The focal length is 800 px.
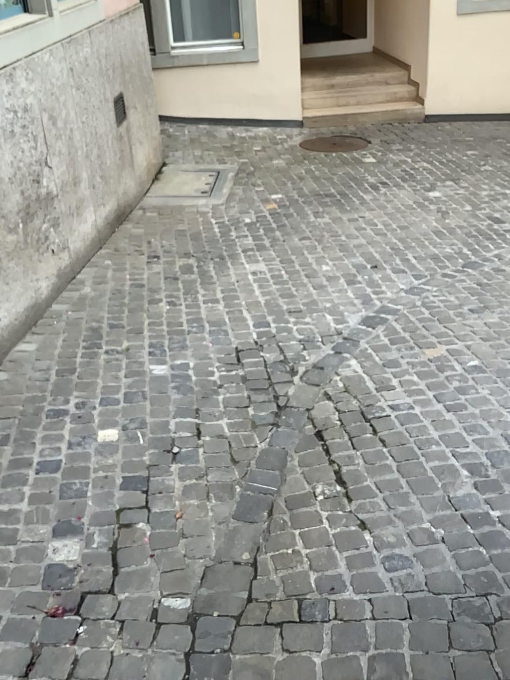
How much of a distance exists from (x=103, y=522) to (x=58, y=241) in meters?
2.36

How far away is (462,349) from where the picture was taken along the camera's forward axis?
149 inches

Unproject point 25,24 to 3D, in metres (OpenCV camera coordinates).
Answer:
(-1.31, -1.79, 4.44)

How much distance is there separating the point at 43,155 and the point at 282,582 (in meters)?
2.95

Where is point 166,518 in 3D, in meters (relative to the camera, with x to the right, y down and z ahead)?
(-0.29, 0.59, 2.67)

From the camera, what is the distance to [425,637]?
6.88 feet

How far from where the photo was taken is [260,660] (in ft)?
6.80

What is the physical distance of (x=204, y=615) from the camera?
2.24 metres

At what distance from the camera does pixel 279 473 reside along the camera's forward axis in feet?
9.51

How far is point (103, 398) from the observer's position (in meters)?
3.43

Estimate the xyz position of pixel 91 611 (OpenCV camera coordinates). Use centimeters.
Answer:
(-45, 75, 226)

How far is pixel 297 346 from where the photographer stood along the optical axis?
3905 mm

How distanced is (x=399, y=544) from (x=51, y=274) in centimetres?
271

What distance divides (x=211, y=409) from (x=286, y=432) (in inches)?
14.3

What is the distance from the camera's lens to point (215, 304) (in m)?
4.40

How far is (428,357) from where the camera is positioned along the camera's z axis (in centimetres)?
373
